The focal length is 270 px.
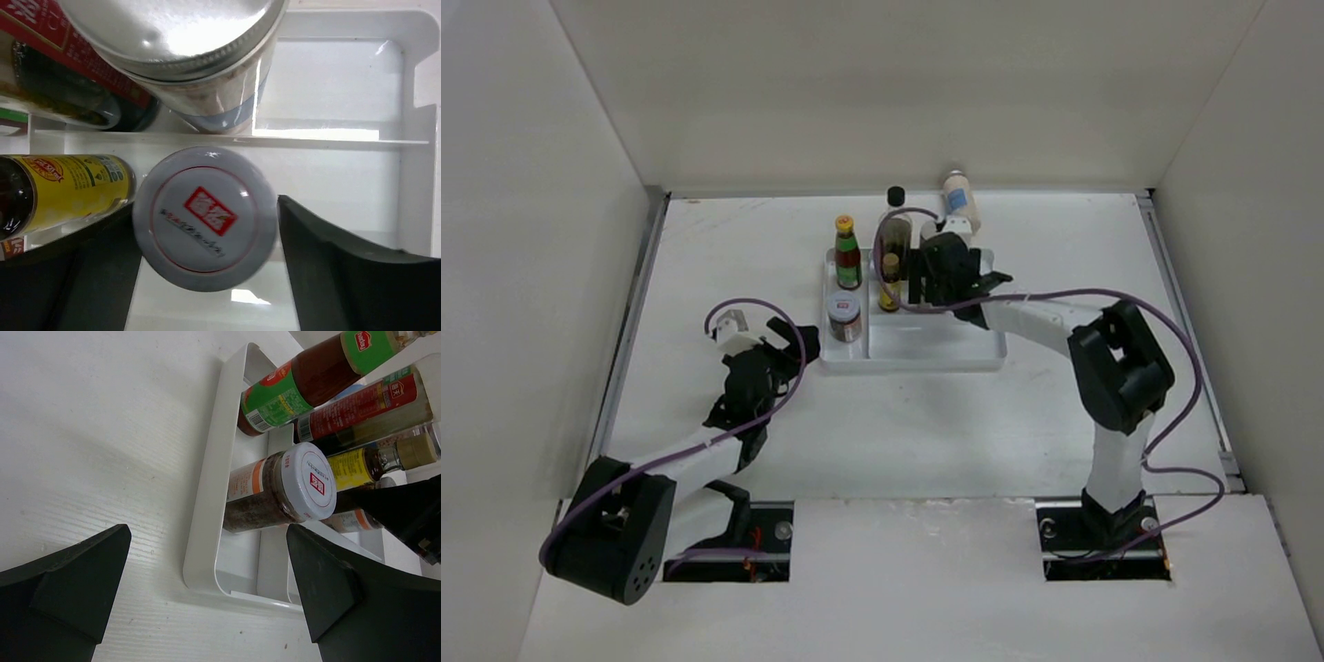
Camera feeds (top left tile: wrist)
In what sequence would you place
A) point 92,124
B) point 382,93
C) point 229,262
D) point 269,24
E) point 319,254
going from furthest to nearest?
point 382,93, point 92,124, point 229,262, point 319,254, point 269,24

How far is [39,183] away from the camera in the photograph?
4.71 inches

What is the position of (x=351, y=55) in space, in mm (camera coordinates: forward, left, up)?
(201, -97, 84)

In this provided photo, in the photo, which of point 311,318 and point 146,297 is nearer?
point 311,318

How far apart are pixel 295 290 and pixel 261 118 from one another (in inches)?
5.00

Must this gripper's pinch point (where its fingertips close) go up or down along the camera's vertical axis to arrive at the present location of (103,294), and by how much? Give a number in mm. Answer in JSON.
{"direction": "down", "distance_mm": 25}

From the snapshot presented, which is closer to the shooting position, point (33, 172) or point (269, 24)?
point (269, 24)

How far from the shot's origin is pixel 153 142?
21.2cm

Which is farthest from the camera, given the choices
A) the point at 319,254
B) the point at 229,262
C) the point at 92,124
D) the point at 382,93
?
the point at 382,93

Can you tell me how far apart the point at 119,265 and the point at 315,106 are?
0.557 ft

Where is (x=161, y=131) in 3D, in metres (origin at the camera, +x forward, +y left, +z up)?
(0.212, 0.047, 0.029)

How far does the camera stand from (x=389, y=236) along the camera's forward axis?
198 mm

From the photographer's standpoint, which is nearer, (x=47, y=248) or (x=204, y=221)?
(x=47, y=248)

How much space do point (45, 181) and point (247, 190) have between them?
0.092 metres

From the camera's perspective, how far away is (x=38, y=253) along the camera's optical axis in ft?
0.246

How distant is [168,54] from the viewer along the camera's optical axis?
0.060 meters

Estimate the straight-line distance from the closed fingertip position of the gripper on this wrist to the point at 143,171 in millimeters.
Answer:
87

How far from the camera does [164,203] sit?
0.367 ft

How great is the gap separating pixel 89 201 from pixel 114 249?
6.3 centimetres

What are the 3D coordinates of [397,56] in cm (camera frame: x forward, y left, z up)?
(19.7, -13.0, 8.2)

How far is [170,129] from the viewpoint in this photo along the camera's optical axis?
0.692 feet

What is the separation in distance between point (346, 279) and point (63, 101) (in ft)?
0.423

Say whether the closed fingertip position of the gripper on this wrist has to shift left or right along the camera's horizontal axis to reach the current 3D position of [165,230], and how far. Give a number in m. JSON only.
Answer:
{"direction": "left", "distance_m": 0.018}

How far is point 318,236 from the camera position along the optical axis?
0.088 metres

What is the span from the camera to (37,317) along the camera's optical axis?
6.3 centimetres

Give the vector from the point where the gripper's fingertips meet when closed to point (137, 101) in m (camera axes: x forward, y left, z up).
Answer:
(0.020, 0.048, 0.061)

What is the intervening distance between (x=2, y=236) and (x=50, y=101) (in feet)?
0.195
